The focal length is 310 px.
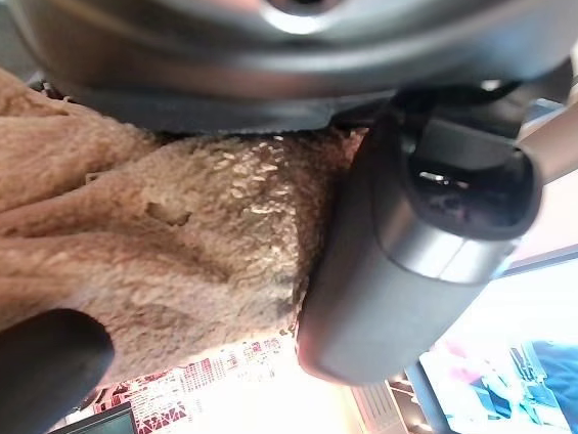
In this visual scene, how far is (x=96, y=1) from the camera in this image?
0.042 metres

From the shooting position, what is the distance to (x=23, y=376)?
0.058m

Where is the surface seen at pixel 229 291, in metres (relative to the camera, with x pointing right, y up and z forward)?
(-0.015, -0.019, 0.078)

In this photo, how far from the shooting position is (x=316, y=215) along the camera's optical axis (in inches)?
3.19

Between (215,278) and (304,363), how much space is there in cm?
4.3

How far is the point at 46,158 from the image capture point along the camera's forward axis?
0.093m

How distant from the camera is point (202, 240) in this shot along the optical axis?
79 millimetres

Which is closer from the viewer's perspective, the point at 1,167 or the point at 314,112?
the point at 314,112

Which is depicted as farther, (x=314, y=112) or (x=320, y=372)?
(x=320, y=372)

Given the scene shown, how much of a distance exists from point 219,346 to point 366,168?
2.62 inches

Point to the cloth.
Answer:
[151,239]

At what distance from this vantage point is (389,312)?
7.0 centimetres

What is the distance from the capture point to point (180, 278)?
2.95 inches

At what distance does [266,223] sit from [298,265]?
0.046 ft

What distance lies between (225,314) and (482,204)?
2.60 inches

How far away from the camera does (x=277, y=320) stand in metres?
0.090

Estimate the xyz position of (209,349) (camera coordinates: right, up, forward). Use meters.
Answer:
(-0.024, -0.040, 0.091)
